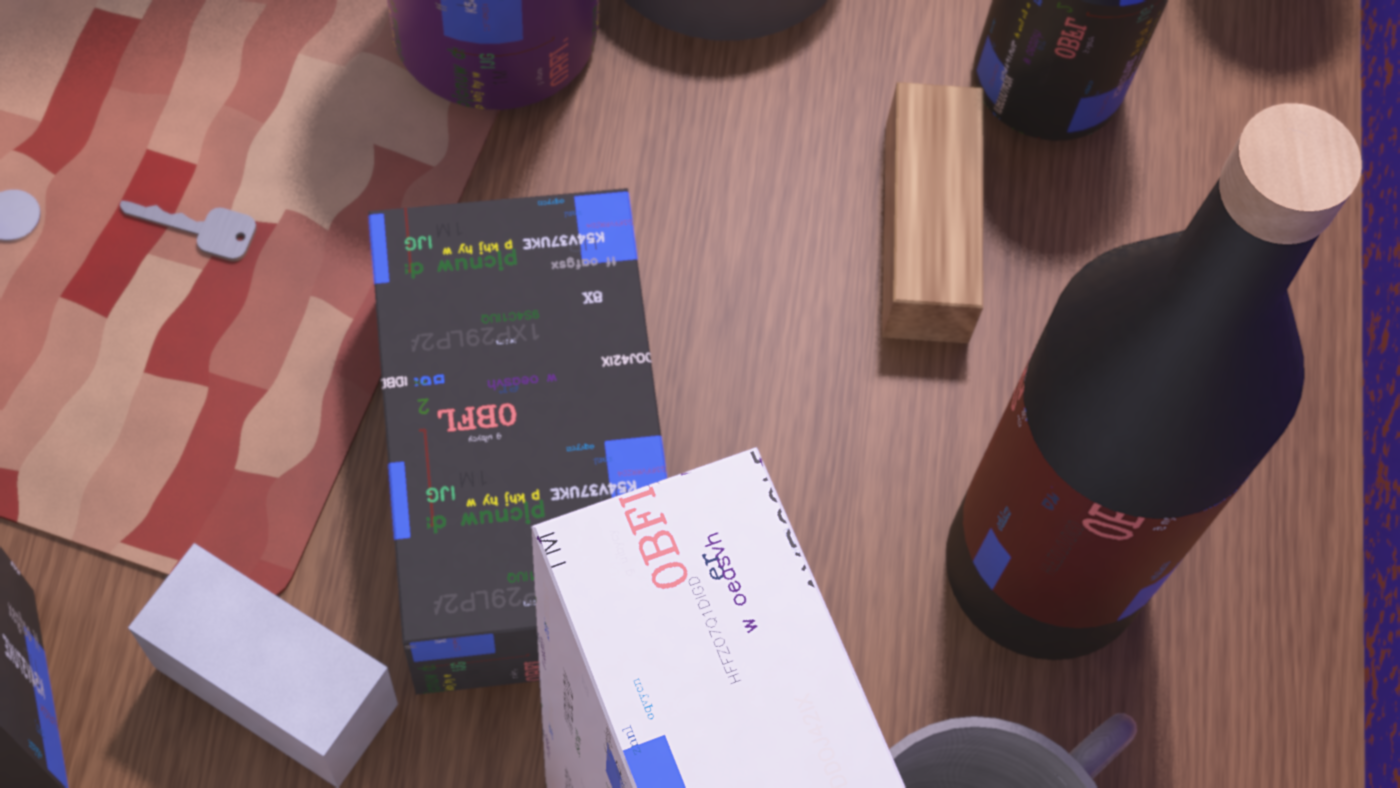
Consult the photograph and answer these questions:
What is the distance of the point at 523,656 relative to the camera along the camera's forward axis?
0.723 meters

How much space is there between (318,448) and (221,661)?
109mm

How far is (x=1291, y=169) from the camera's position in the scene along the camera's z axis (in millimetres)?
509

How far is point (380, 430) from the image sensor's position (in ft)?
2.600

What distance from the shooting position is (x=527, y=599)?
0.699m

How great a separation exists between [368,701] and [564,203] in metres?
0.190

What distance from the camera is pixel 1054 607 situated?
2.357 ft

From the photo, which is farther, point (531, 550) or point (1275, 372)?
point (531, 550)

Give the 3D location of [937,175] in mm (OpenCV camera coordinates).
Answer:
(92, -84, 812)

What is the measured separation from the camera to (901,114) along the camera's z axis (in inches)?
32.35

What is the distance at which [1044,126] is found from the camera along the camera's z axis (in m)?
0.843

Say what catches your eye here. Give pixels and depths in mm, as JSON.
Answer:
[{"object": "key", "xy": [208, 231], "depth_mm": 815}, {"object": "box", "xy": [504, 409], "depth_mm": 726}]

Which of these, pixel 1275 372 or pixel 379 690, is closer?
pixel 1275 372

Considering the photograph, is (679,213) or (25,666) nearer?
(25,666)

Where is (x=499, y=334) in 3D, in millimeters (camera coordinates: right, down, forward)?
(-70, -21, 737)

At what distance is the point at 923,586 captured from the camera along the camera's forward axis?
2.557 feet

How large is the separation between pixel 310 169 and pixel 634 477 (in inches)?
8.25

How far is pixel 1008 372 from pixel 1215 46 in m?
0.180
